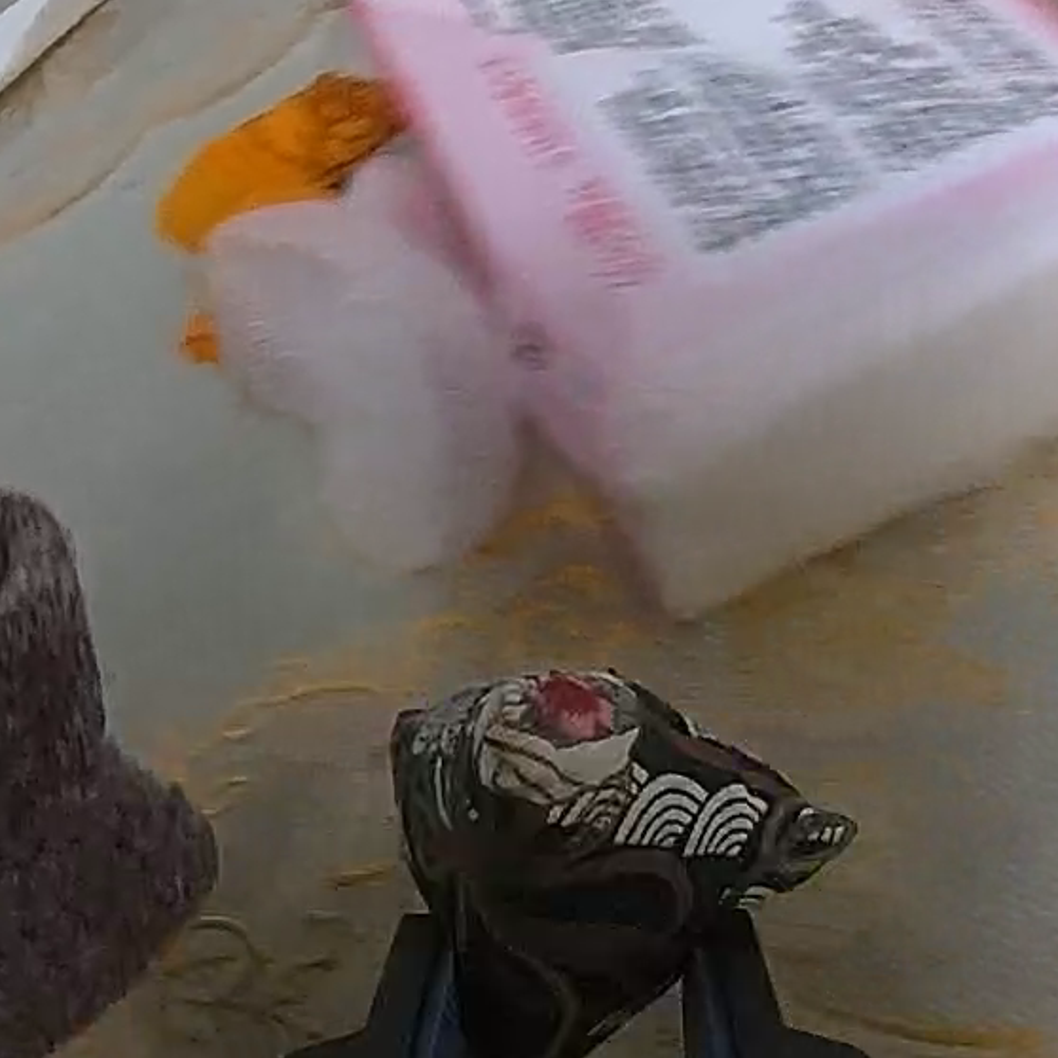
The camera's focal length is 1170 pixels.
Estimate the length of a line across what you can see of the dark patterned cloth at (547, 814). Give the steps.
True size ≈ 3.6 cm
Endpoints: (448, 695), (678, 973)
Apparent size = √((678 − 448)² + (973 − 695)²) = 361 px
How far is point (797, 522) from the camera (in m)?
0.166
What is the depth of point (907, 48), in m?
0.153
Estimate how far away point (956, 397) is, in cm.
15.3
